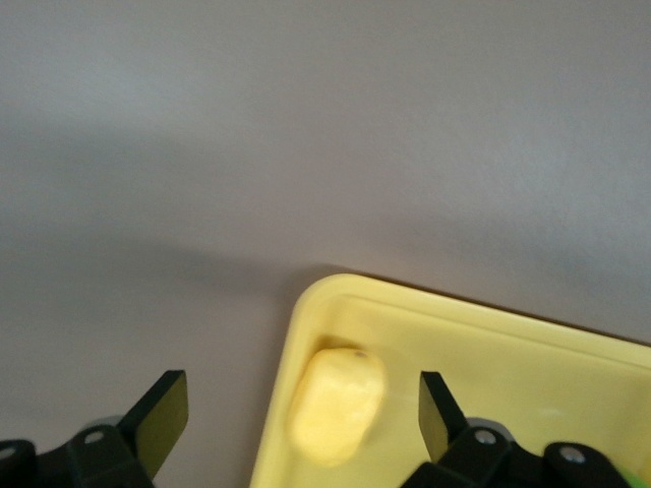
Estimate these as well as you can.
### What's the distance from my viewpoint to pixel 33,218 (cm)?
30.5

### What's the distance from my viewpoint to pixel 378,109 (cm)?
27.6

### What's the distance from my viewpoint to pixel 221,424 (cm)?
33.4

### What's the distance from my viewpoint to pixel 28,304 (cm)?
32.0

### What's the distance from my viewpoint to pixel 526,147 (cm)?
27.7

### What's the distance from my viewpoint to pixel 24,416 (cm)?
34.2

